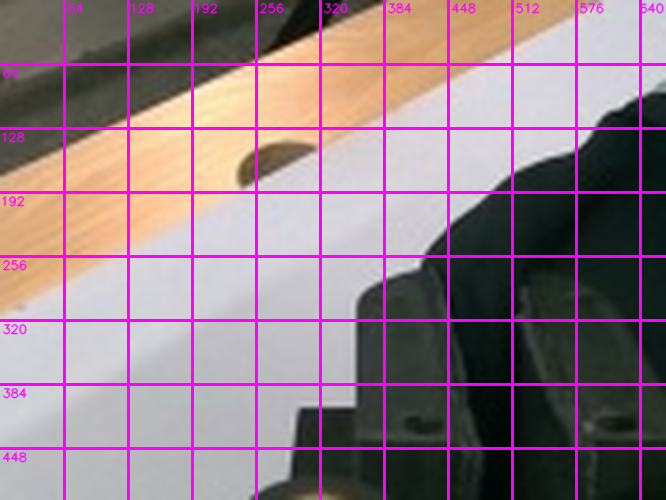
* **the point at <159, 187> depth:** 477mm
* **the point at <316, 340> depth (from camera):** 386mm
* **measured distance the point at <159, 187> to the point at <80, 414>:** 147mm
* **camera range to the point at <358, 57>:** 557mm
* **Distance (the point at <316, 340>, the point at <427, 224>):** 81mm
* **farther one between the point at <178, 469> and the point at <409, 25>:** The point at <409, 25>
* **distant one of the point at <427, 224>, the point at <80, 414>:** The point at <427, 224>
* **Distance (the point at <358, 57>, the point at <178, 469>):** 288mm
